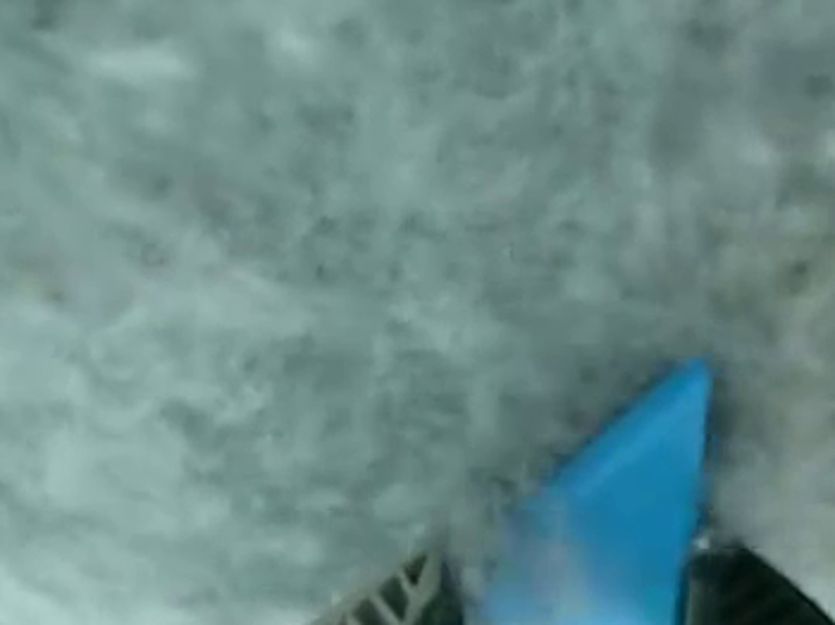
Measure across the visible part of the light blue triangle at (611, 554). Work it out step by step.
Real size ≈ 2.0 cm
Edges: (497, 538), (686, 566)
Size in the image = sqrt((686 - 497)^2 + (566 - 538)^2) = 191 px
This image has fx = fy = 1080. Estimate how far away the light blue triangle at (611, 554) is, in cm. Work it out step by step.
Depth = focal length * real size / size in the image = 1080 * 2.0 / 191 = 11.3 cm
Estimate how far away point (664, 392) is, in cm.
10.6
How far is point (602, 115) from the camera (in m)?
0.097
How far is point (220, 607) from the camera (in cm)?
11.7
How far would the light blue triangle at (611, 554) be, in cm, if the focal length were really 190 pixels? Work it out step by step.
Depth = focal length * real size / size in the image = 190 * 2.0 / 191 = 2.0 cm
